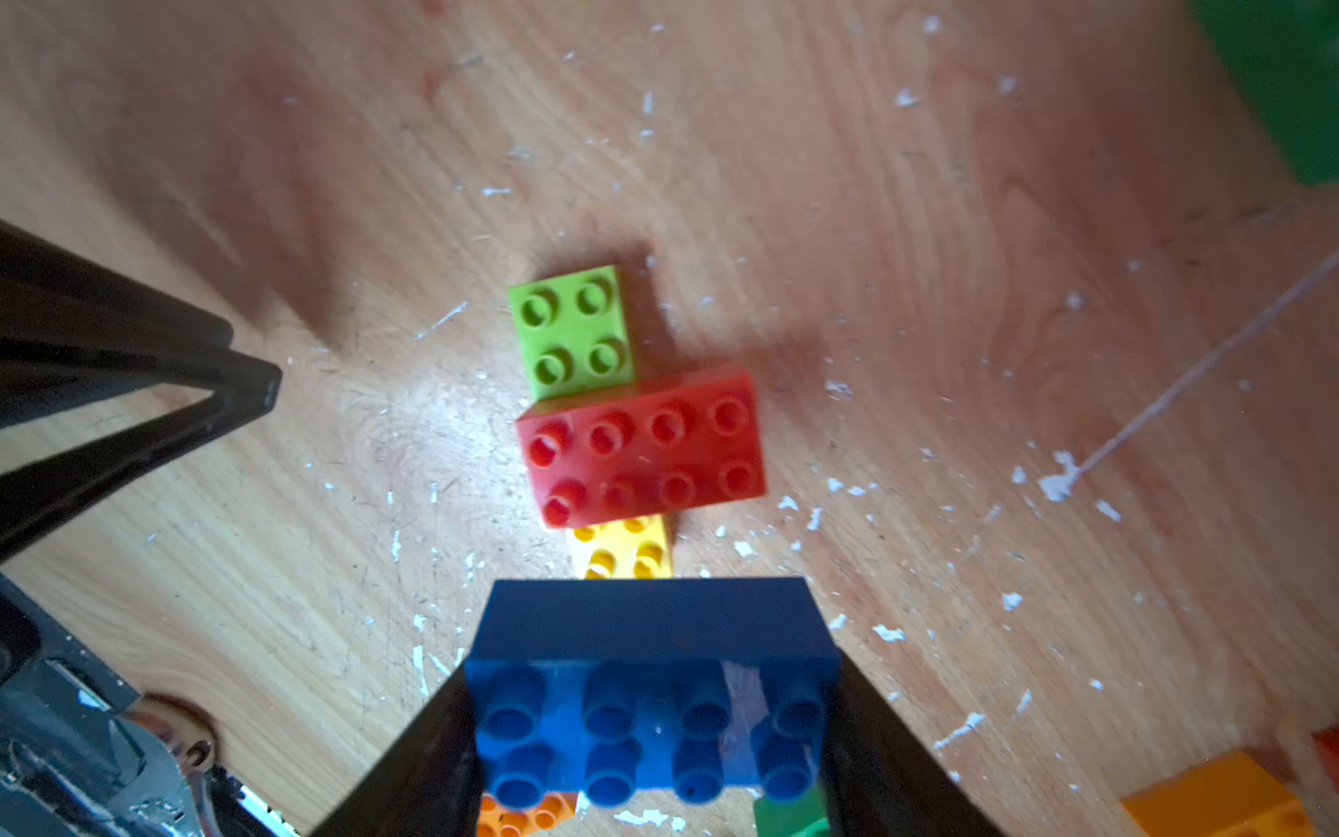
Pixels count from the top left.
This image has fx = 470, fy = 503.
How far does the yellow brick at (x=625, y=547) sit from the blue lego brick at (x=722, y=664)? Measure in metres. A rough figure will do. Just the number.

0.08

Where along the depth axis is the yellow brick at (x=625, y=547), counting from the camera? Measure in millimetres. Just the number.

153

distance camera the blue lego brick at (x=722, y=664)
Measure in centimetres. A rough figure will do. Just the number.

8

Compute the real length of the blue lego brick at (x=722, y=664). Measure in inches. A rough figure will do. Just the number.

2

